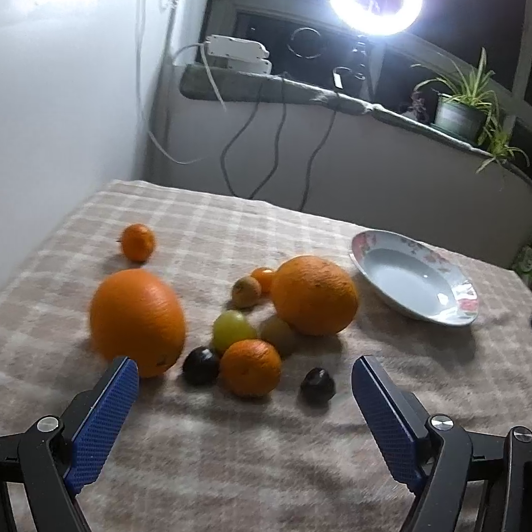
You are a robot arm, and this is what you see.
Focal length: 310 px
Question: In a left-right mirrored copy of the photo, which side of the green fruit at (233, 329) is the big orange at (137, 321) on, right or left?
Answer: right

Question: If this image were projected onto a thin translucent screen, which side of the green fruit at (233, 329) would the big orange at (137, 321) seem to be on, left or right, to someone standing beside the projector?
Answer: left

